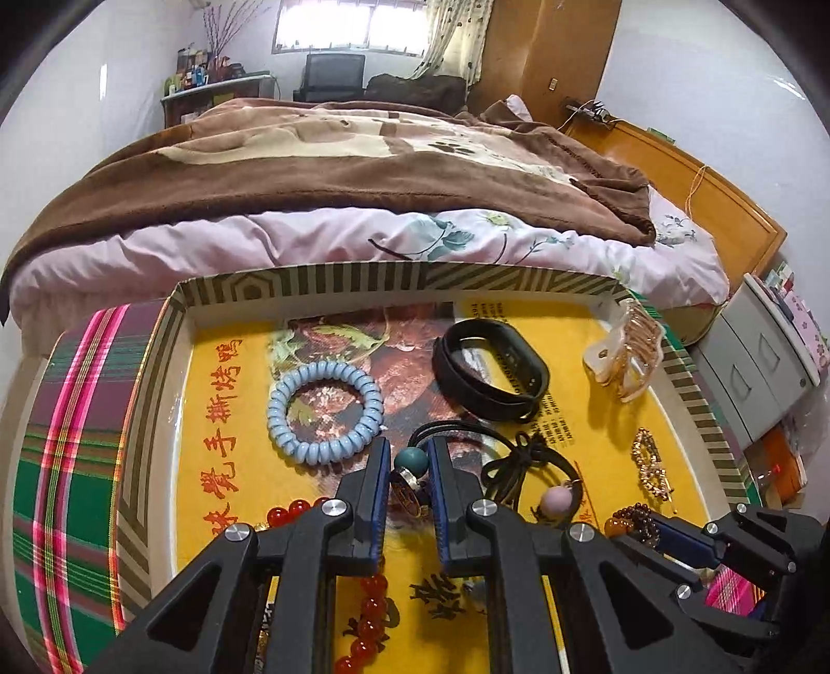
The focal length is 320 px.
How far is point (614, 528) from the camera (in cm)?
11.4
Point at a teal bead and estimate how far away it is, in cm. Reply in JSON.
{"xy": [413, 459], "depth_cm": 11.2}
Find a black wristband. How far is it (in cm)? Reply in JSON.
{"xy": [491, 403], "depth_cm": 14.9}
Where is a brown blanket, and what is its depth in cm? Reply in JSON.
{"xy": [254, 155], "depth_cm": 48.5}
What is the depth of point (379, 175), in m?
0.481
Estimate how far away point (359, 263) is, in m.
0.173
